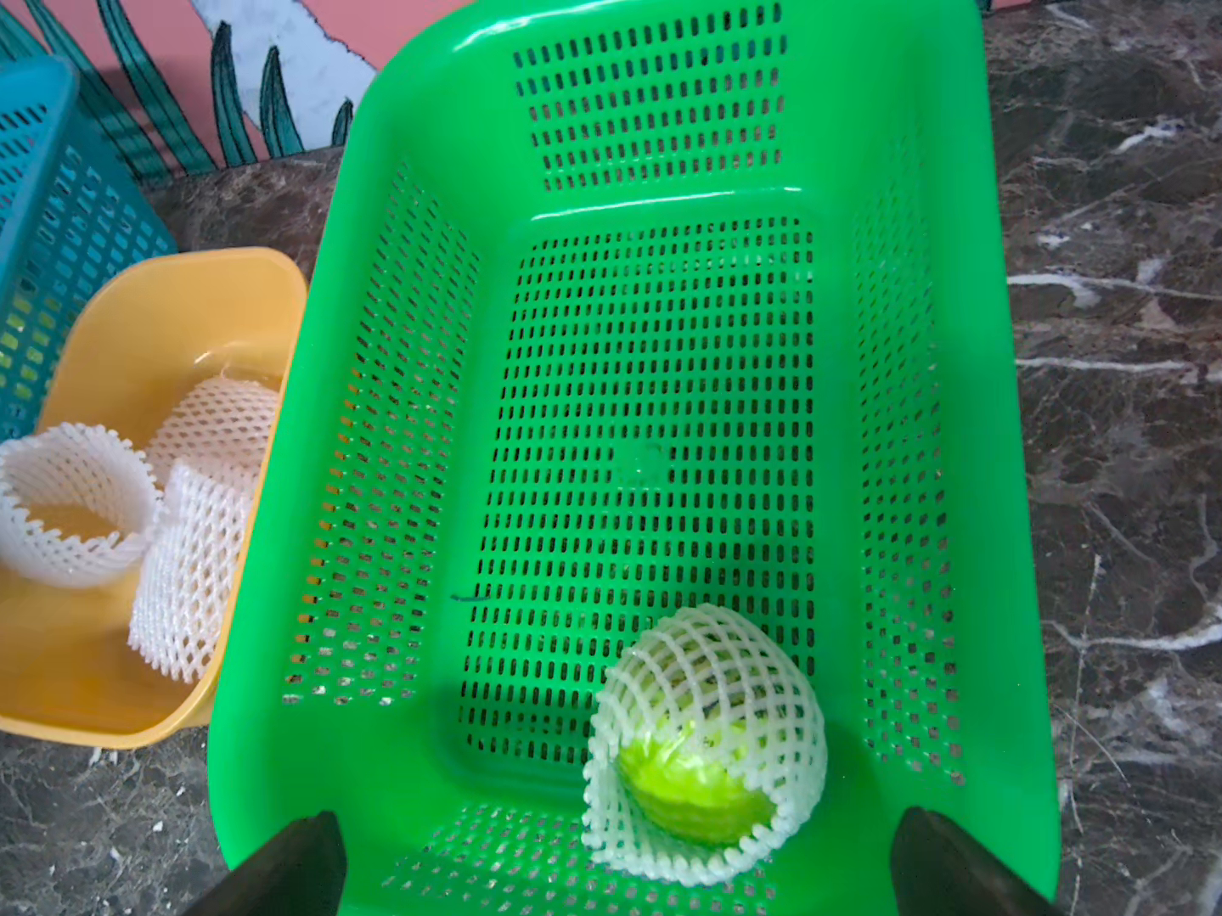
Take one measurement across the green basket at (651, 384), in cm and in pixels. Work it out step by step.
Actual span ≈ 26.3 cm
Edge pixels: (259, 509), (1025, 509)
Apparent span = 1025 - 259 = 766 px
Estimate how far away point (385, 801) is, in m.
0.238
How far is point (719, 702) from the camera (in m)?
0.182
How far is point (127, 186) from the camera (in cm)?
37.5
